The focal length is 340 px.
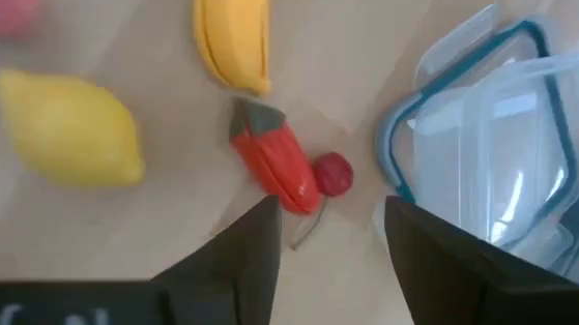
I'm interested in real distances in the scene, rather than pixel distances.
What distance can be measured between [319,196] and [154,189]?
0.099 meters

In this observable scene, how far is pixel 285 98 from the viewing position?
19.5 centimetres

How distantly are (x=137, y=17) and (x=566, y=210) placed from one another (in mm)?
369

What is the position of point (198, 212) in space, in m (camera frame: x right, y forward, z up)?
(-0.051, 0.190, -0.028)

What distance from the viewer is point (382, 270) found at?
25.2cm

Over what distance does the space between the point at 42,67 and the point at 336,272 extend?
0.205 meters

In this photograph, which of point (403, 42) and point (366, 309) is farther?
point (366, 309)

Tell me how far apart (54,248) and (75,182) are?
55 mm

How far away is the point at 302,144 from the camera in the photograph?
0.675ft

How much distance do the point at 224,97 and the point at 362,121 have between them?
0.297 feet

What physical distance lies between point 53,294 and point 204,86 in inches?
6.07

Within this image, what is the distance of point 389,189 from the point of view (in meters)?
0.237

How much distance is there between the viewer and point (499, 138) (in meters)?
0.261

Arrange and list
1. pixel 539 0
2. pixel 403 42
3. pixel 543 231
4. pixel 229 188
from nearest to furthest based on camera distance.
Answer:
pixel 229 188, pixel 403 42, pixel 539 0, pixel 543 231

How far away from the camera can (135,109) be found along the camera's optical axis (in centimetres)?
16.7

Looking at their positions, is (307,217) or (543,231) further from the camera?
(543,231)

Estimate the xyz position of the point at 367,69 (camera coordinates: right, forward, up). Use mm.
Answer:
(49, 211, 59)

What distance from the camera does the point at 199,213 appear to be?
0.625 feet

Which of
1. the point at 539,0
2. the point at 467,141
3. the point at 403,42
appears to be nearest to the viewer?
the point at 467,141

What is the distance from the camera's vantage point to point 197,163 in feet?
0.605

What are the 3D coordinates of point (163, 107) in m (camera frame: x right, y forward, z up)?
(-0.065, 0.172, 0.028)

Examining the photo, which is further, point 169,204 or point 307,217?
point 307,217

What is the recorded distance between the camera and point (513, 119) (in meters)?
0.261
